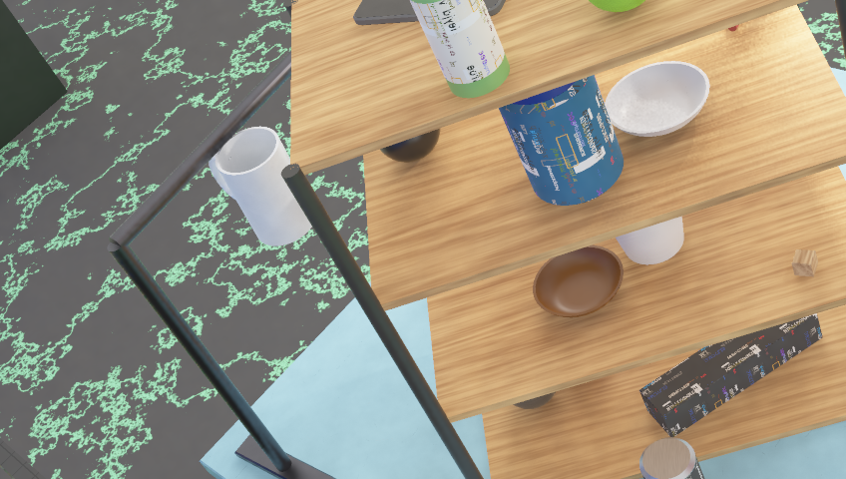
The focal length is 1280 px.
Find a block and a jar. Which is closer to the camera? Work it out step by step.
Block: at (804, 262), depth ~ 119.9 cm
Jar: at (566, 142), depth ~ 107.9 cm
Depths: 107.9 < 119.9
Answer: jar
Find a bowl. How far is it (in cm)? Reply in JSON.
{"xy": [657, 98], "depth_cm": 119.0}
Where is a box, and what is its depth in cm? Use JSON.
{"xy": [723, 372], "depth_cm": 133.5}
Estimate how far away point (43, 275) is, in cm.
316.4
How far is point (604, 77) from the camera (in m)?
1.25
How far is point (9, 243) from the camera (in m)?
3.32
